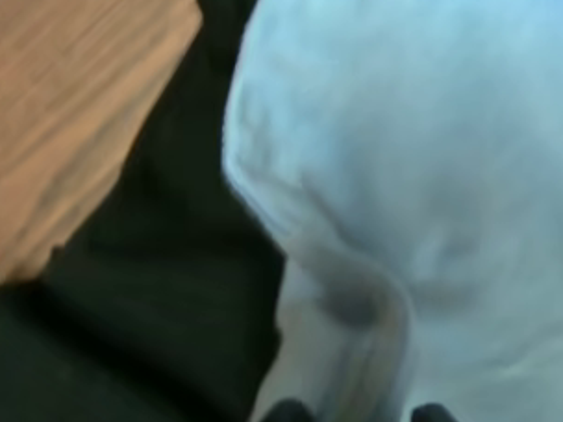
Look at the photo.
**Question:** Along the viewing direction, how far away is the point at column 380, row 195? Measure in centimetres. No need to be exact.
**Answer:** 14 cm

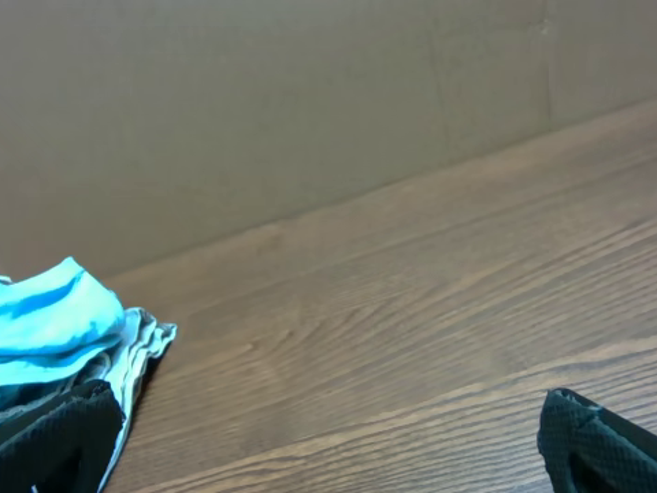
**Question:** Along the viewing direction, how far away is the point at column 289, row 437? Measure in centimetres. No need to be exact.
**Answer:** 31 cm

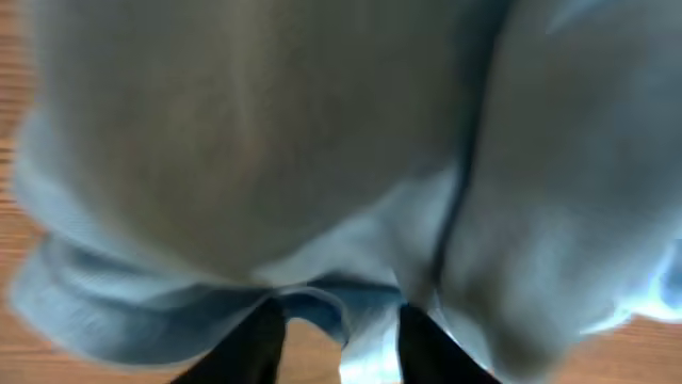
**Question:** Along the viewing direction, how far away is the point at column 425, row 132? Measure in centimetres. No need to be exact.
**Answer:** 12 cm

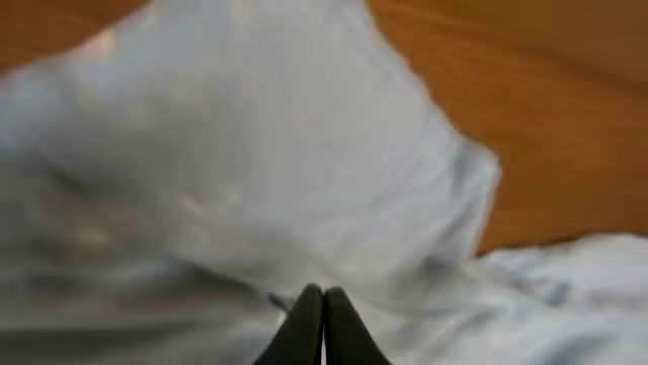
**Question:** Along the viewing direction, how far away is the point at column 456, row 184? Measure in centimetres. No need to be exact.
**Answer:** 20 cm

